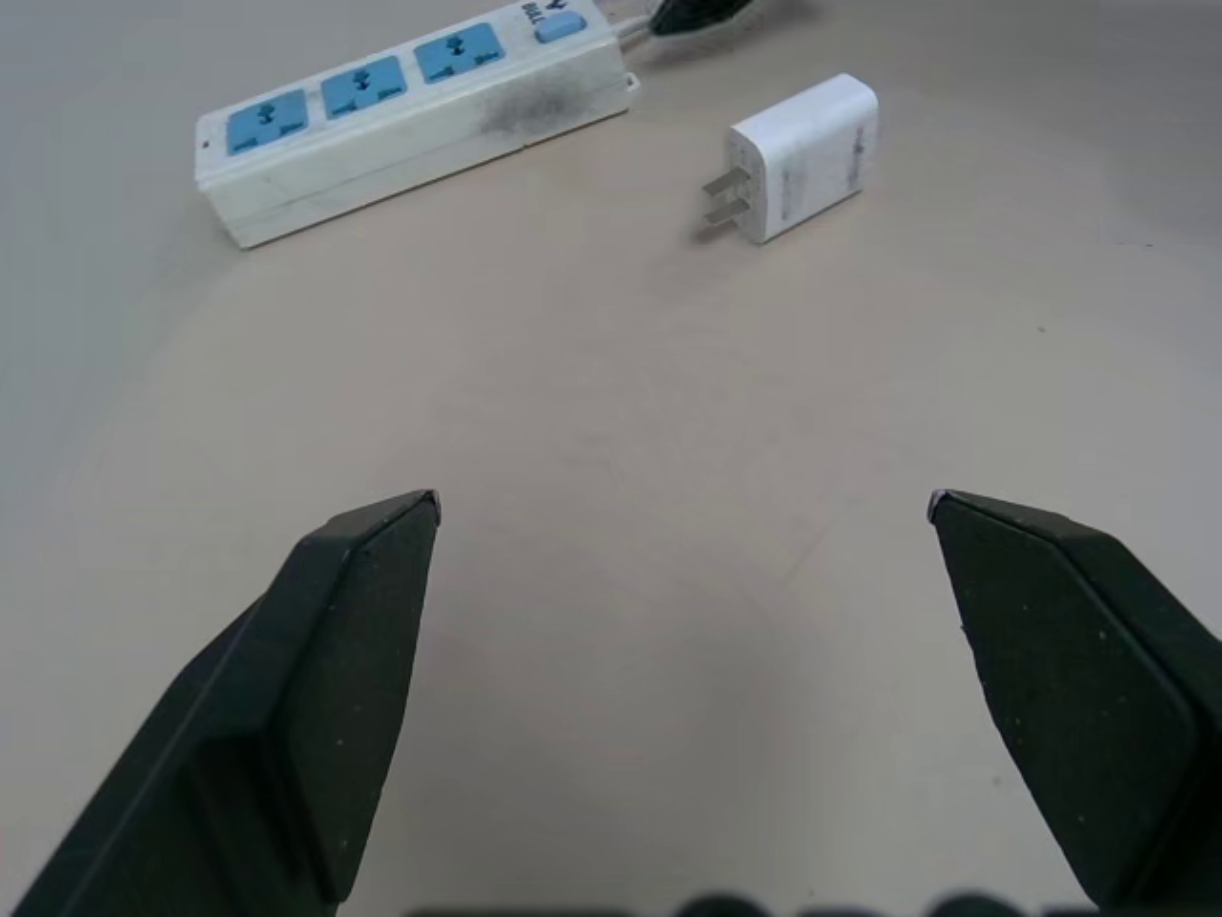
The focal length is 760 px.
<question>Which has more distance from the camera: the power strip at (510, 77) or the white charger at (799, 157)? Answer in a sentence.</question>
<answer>In this photo, of the white charger at (799, 157) and the power strip at (510, 77), the more distant one is the power strip.</answer>
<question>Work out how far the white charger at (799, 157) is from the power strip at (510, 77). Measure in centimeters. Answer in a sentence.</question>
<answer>The actual distance between the white charger at (799, 157) and the power strip at (510, 77) is close to 11 centimeters.</answer>
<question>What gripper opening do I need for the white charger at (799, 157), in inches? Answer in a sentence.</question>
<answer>The estimated width of the white charger at (799, 157) is 2 inches.</answer>
